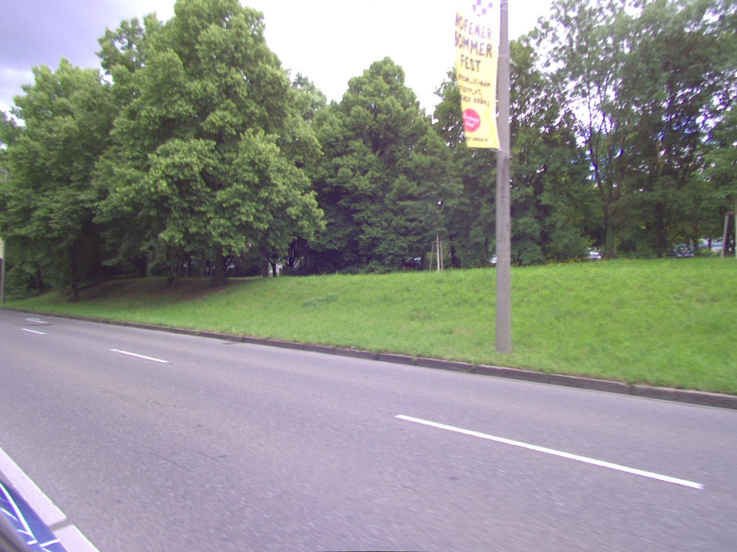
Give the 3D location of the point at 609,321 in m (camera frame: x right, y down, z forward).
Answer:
(5.17, 0.95, 9.78)

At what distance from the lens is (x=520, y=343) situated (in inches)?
372

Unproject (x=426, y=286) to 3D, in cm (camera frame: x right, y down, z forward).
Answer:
(200, 37, 1582)

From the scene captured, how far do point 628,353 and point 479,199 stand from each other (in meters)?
25.2

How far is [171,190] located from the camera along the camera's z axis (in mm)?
20780

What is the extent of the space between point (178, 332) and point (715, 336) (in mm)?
14736

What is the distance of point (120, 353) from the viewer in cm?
1048

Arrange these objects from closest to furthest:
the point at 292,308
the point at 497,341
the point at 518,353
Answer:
the point at 518,353, the point at 497,341, the point at 292,308

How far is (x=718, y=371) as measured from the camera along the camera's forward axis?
21.1 ft

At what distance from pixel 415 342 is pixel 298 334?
3620 mm

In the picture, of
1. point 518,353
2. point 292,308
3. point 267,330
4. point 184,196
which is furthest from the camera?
point 184,196

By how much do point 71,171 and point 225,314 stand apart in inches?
674

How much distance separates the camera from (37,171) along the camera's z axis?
99.3ft

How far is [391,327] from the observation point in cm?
1244

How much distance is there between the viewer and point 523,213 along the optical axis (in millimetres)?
33932

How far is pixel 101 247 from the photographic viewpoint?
3368 centimetres

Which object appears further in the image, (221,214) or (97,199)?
(97,199)

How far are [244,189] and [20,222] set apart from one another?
18248 mm

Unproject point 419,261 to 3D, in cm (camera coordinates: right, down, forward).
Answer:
(469, -129, 4194)

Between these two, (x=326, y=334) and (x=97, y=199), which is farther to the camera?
(x=97, y=199)

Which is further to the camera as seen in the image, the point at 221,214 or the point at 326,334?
the point at 221,214

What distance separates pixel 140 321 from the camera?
18.4m

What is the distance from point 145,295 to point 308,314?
1886 centimetres
